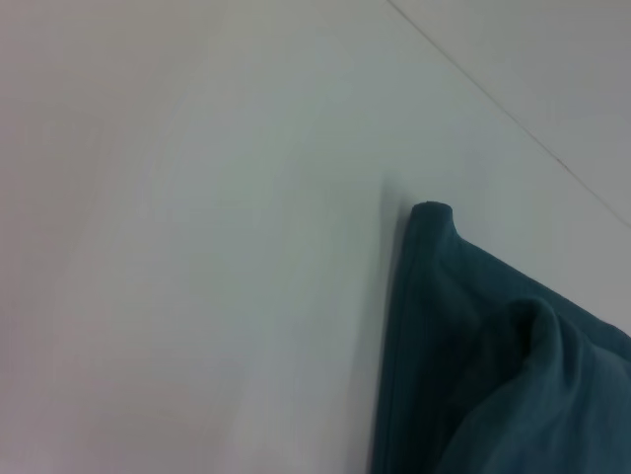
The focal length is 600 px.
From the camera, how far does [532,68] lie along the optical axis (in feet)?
1.248

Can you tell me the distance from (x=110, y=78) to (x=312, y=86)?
87 millimetres

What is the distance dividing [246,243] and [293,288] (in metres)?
0.023

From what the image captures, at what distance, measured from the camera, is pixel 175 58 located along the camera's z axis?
0.702 ft

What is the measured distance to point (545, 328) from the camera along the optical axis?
0.717ft

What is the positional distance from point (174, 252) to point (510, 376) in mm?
131

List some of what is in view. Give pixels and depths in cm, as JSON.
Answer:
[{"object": "shirt", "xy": [473, 375], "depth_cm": 23.6}]

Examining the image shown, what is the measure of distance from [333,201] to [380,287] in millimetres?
39

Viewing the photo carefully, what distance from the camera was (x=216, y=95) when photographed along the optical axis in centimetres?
22.0

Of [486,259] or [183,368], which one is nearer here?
[183,368]

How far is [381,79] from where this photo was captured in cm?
28.3

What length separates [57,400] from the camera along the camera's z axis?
6.12 inches

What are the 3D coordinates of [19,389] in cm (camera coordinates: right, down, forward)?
(-7.2, 3.7, 15.1)

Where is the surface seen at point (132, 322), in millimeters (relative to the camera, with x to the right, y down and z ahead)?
(-51, 23, 173)

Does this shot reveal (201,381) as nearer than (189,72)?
Yes

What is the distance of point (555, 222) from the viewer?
0.336 meters

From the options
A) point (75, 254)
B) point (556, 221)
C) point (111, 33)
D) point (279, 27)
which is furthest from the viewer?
point (556, 221)

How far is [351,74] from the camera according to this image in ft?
0.889
